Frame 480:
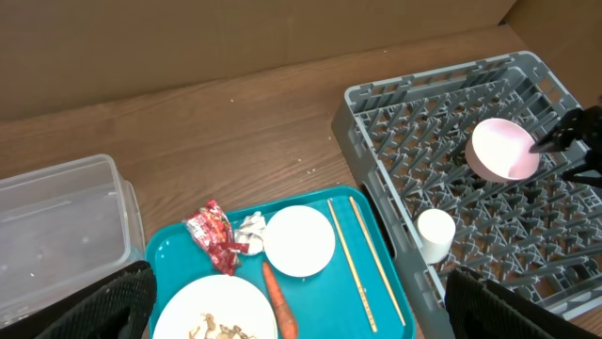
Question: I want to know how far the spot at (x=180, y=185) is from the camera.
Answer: 0.587 m

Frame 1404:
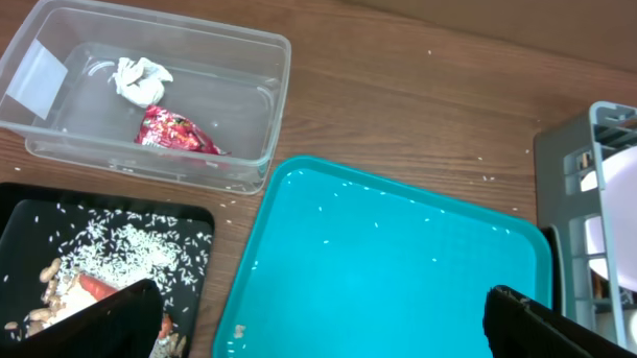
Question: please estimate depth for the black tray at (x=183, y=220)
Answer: 0.446 m

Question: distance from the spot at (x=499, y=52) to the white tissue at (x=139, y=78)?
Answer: 0.604 m

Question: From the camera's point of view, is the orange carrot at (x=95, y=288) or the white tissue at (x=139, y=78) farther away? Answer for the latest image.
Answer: the white tissue

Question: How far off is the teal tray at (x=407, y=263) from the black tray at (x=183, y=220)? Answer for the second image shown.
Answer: 0.304 m

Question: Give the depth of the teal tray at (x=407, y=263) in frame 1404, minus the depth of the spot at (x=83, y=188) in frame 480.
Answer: -0.077 m

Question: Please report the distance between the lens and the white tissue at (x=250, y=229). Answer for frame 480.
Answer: 0.526 m

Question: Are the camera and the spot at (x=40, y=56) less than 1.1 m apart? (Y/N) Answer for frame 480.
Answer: Y

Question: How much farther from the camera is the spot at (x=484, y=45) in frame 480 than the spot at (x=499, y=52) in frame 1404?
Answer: 0.244 m

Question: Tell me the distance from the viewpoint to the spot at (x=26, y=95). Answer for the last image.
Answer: 0.413 m

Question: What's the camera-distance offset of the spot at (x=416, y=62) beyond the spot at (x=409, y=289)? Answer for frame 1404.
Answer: 0.137 m

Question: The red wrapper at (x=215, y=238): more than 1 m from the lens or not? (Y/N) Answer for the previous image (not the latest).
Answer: N

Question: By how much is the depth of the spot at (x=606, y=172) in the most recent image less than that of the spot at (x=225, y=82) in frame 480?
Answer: 0.192 m

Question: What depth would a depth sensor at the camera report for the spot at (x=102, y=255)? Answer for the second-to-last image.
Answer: 0.512 m

